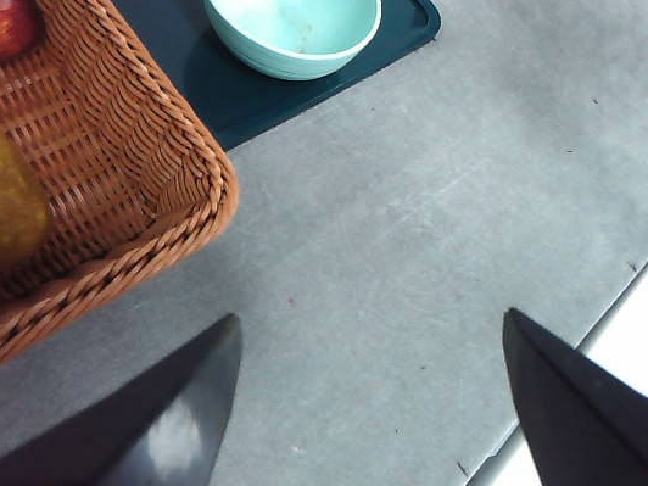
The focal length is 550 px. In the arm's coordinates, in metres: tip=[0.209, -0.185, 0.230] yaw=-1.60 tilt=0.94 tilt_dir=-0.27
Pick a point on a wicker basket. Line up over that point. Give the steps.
Wicker basket: at (141, 184)
Going straight down, the gripper lands at: (257, 445)
Error right in the picture ≈ -0.084 m
Error up in the picture ≈ 0.131 m
Picture right, in the arm's axes = (cos(yaw), sin(yaw)) = (cos(-1.60), sin(-1.60)) = (-0.029, -1.000)
Picture up, in the arm's axes = (-sin(yaw), cos(yaw)) = (1.000, -0.029)
Move = error right × picture right + error up × picture up = -0.084 × (-0.029, -1.000) + 0.131 × (1.000, -0.029) = (0.133, 0.080) m
Target = tip + move = (0.209, -0.185) + (0.133, 0.080) = (0.342, -0.105) m
Distance to move = √(0.133² + 0.080²) = 0.155 m
Lined up already (within 0.02 m)? 0.155 ≥ 0.02, so no
